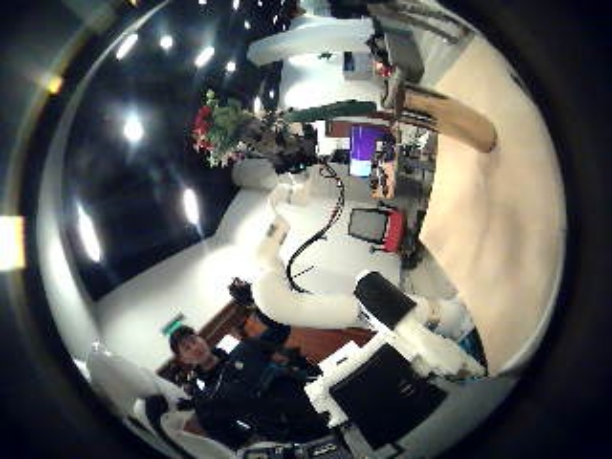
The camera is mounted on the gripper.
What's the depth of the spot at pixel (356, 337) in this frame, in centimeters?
About 129.7 cm.
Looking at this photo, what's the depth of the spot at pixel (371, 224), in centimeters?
About 183.6 cm.
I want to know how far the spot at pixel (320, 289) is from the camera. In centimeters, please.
About 171.3 cm.
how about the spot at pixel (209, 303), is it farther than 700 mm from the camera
Yes.
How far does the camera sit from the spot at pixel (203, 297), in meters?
About 1.277 m.
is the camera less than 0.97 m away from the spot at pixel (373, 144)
No.
